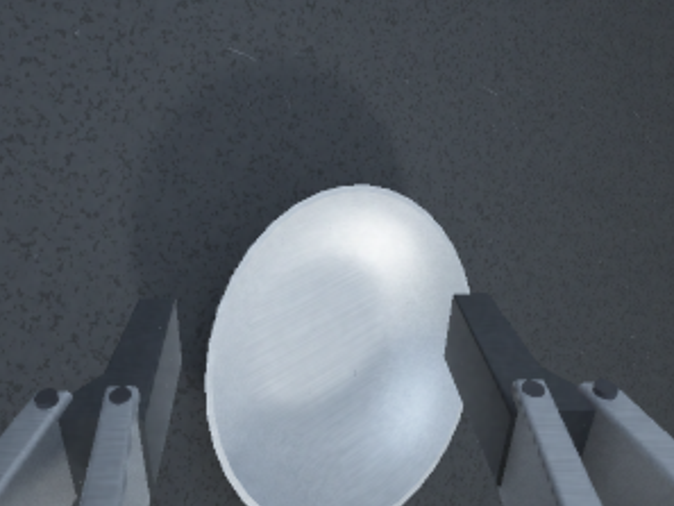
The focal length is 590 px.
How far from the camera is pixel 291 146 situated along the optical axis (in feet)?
0.950

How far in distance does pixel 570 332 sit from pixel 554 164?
0.125 m

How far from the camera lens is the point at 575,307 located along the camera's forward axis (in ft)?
1.506

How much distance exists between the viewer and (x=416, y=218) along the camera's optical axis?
0.302 m

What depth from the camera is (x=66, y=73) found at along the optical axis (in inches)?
8.66

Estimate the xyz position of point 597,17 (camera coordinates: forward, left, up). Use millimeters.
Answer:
(461, -197, 180)

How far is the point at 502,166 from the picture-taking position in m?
0.396

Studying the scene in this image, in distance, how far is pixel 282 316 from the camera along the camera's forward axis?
287 mm

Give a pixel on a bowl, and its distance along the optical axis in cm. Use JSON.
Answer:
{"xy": [334, 361], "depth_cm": 31.0}

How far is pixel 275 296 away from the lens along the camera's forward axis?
0.933 ft

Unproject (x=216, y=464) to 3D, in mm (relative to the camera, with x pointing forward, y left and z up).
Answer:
(274, 56, -97)

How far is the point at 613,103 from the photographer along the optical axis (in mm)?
481
